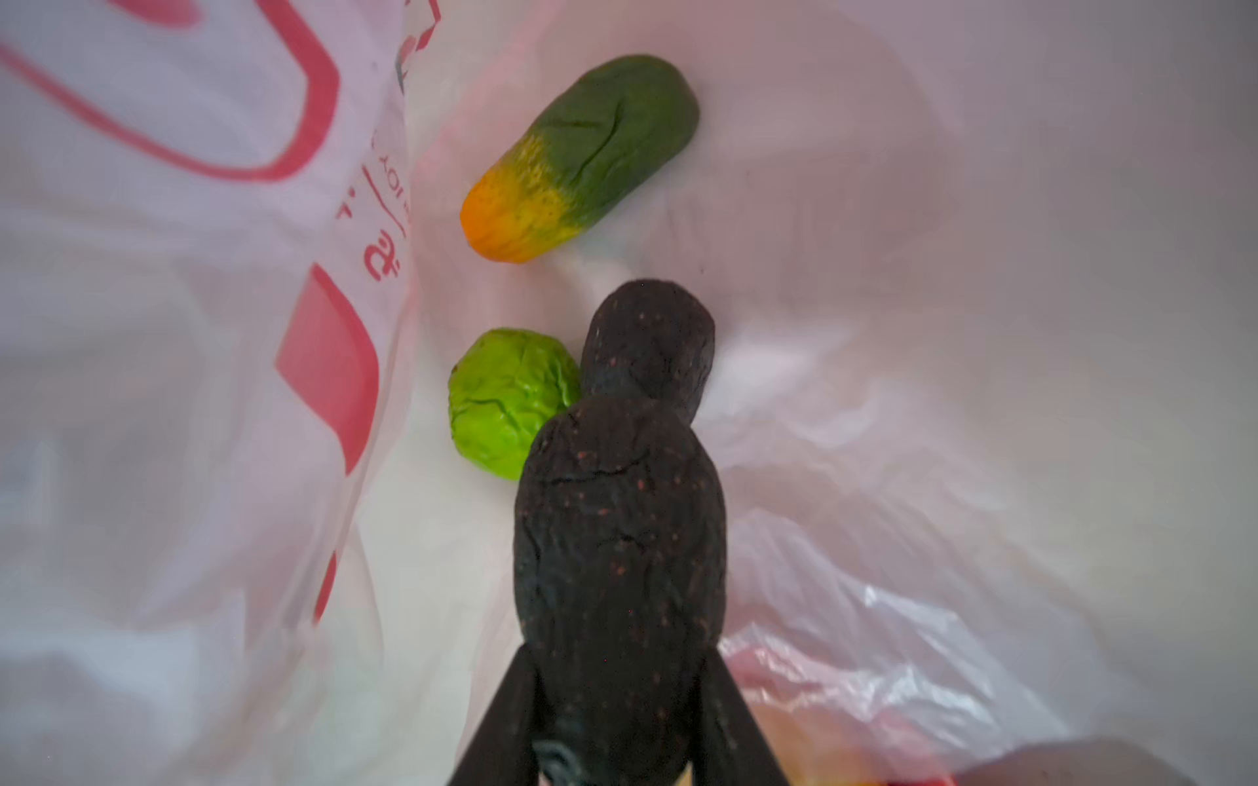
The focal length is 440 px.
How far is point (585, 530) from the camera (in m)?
0.08
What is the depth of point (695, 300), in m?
0.17
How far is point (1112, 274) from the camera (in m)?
0.13
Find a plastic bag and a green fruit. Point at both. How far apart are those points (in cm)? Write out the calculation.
Plastic bag: pixel (954, 230), depth ~ 15.1 cm
Green fruit: pixel (517, 378), depth ~ 19.4 cm
Difference across the image ~ 16.6 cm
Depth difference = 19.4 - 15.1 = 4.3 cm
Total distance = sqrt(difference across the image**2 + depth difference**2) = sqrt(16.6**2 + 4.3**2) = 17.1 cm
